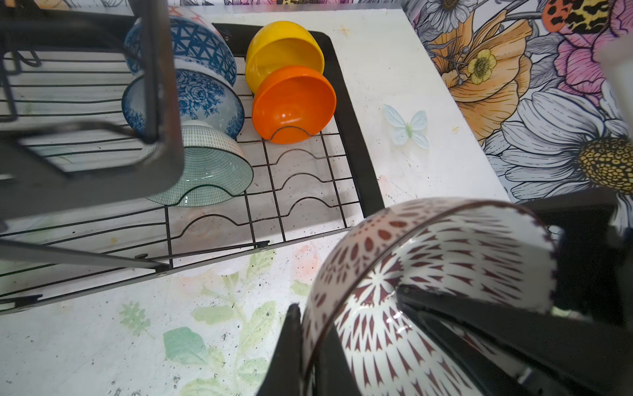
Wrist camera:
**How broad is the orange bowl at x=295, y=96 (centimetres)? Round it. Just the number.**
11

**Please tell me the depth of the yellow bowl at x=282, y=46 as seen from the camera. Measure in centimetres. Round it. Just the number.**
29

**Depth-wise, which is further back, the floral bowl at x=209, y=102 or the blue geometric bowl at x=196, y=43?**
floral bowl

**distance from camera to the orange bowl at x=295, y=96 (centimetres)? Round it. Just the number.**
30

